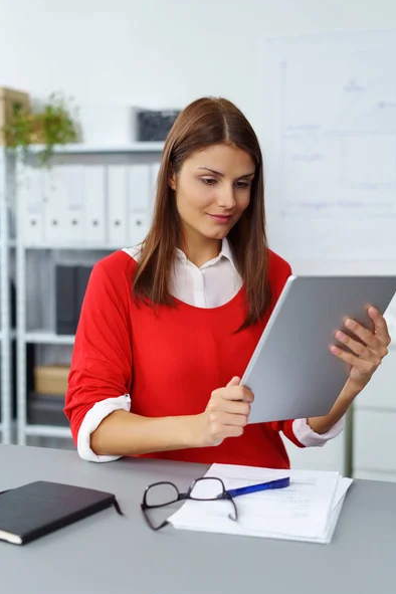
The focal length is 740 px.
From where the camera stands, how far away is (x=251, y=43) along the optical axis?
10.2 feet

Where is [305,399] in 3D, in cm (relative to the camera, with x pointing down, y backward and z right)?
(18, -130, 19)

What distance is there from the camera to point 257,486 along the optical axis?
1.16 meters

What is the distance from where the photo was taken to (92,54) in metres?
3.32

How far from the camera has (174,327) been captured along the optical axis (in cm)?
155

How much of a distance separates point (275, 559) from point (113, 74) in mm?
2735

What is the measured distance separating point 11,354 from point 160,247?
1918 mm

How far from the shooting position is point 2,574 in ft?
3.00

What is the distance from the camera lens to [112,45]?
329cm

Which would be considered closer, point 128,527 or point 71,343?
point 128,527

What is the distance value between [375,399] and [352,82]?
4.25 ft

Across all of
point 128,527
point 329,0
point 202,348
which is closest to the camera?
point 128,527

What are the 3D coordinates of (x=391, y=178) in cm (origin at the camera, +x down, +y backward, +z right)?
(-49, -306, 80)

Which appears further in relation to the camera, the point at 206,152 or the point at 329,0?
the point at 329,0

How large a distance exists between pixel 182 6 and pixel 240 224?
1846mm

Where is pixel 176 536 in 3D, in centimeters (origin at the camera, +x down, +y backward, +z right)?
(33, -103, -3)

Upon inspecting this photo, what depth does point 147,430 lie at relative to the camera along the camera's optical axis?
52.3 inches

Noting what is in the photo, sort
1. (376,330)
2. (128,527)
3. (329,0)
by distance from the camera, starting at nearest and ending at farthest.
(128,527) → (376,330) → (329,0)

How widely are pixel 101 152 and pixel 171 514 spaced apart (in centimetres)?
240

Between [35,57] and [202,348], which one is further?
[35,57]

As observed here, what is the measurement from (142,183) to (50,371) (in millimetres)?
932

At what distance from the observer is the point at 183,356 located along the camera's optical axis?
1529 mm

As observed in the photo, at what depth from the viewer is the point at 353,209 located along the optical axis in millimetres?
3102
